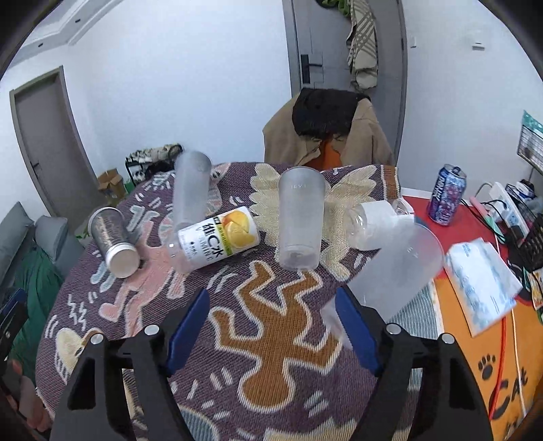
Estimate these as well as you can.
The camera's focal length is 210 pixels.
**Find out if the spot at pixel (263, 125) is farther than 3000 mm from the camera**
no

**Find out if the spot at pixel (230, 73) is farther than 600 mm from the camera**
yes

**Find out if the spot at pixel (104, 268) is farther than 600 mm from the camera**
no

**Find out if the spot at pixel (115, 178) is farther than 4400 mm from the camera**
no

